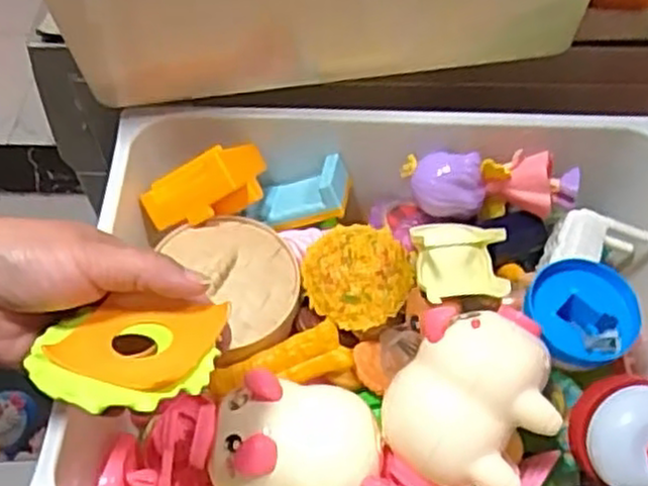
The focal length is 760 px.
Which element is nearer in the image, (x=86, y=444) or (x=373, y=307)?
(x=86, y=444)

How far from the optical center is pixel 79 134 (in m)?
0.637

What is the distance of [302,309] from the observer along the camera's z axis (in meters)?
0.474

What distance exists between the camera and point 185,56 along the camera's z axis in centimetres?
46.7

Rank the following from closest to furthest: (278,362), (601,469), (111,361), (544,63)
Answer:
(111,361) < (601,469) < (278,362) < (544,63)

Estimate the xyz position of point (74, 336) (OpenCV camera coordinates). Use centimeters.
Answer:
(-11.1, 4.2, 33.2)

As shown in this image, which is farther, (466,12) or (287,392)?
(466,12)

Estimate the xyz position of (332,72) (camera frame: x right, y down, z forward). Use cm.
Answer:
(0.5, -11.0, 50.1)

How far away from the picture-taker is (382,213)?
53.1 cm

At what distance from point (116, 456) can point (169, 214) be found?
6.07 inches

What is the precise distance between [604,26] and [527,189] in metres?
0.134

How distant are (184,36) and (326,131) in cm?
11.8

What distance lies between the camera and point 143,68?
469 mm

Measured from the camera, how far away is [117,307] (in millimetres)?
351

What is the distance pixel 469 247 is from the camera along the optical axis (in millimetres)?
466

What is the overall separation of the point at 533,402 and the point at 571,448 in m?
0.069

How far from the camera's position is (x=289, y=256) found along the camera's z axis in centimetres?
49.3

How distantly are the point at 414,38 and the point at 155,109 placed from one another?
17.4cm

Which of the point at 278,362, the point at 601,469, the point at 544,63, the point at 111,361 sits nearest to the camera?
the point at 111,361

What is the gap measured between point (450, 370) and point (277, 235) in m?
0.162

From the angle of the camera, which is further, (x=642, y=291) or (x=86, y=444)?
(x=642, y=291)

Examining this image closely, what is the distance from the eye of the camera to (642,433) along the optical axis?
1.300ft

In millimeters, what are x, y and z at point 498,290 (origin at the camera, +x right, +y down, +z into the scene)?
(100, 28, 446)
